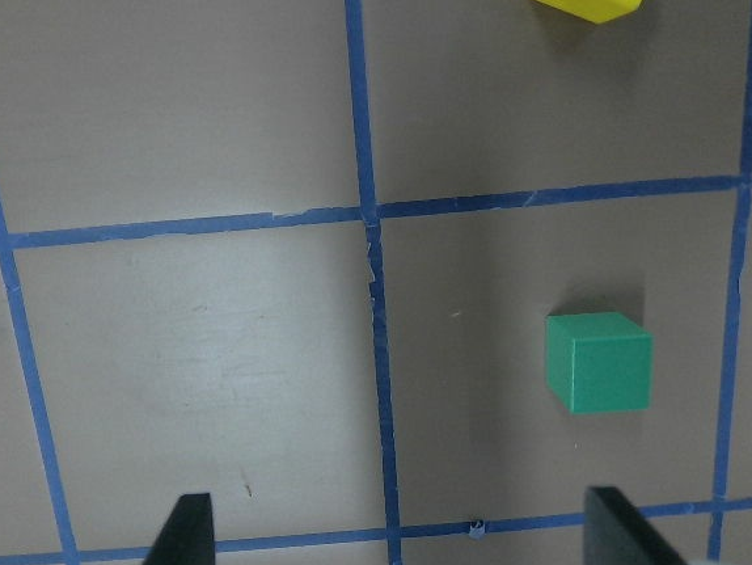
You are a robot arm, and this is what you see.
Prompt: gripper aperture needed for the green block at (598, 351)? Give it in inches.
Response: 2.5 inches

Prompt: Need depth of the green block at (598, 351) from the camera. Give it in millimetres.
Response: 363 millimetres

